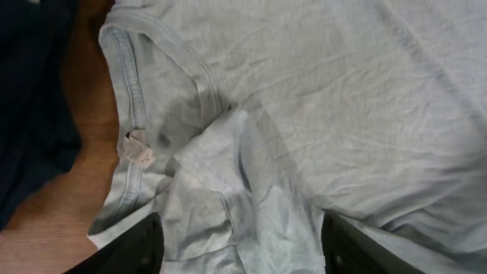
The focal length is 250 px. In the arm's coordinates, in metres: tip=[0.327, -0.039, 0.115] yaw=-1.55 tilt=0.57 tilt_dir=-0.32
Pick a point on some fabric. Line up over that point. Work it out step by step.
Fabric: pixel (39, 137)
Where the gripper would land: (214, 188)
Offset right in the picture ≈ -0.130 m
Offset up in the picture ≈ 0.040 m
Picture right, in the arm's axes = (cos(yaw), sin(yaw)) = (cos(-1.55), sin(-1.55)) = (0.021, -1.000)
Picture up, in the arm's axes = (-sin(yaw), cos(yaw)) = (1.000, 0.021)
Move = offset right × picture right + offset up × picture up = -0.130 × (0.021, -1.000) + 0.040 × (1.000, 0.021) = (0.037, 0.131) m
Goal = tip + move = (0.327, -0.039) + (0.037, 0.131) = (0.364, 0.092) m
Length of the move = √(0.037² + 0.131²) = 0.136 m
Lined up already (within 0.02 m)? 0.136 ≥ 0.02, so no
